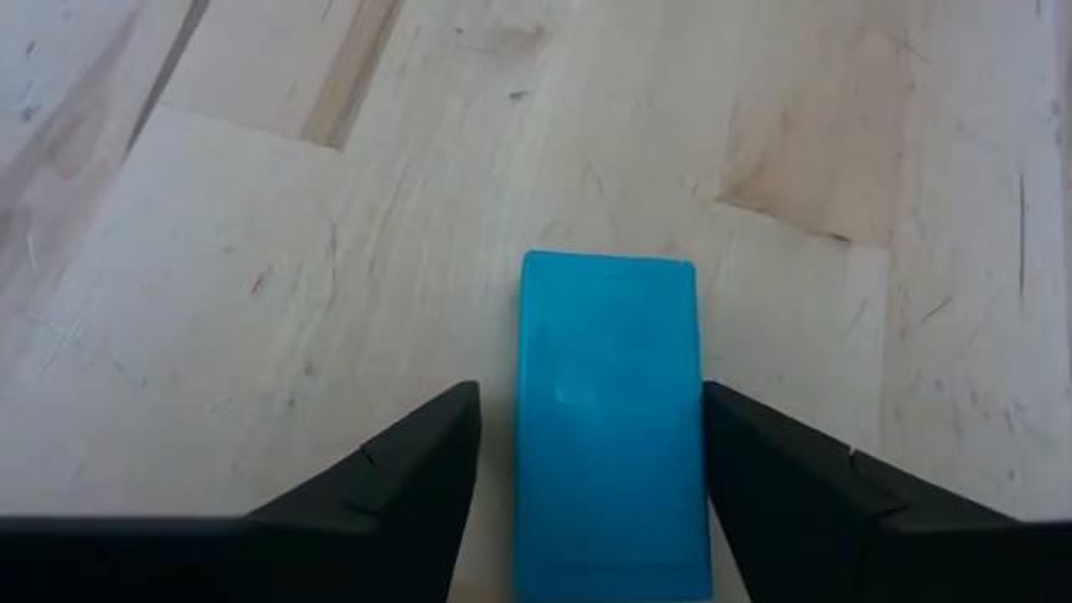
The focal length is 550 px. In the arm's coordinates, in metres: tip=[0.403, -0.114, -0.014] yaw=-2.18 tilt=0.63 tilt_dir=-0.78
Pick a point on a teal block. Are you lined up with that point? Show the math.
Teal block: at (607, 417)
Spot straight below the gripper: (591, 401)
Error right in the image ~ 0.000 m
Error up in the image ~ -0.004 m
Image right, in the arm's axes = (cos(yaw), sin(yaw)) = (cos(-2.18), sin(-2.18)) = (-0.572, -0.820)
Image up, in the arm's axes = (-sin(yaw), cos(yaw)) = (0.820, -0.572)
Move = error right * image right + error up * image up = 0.000 * (-0.572, -0.820) + (-0.004) * (0.820, -0.572) = (-0.003, 0.002) m
Goal = tip + move = (0.403, -0.114) + (-0.003, 0.002) = (0.400, -0.112) m
Distance to move = sqrt((-0.003)**2 + 0.002**2) = 0.004 m
Lined up (within 0.02 m)? 0.004 < 0.02, so yes
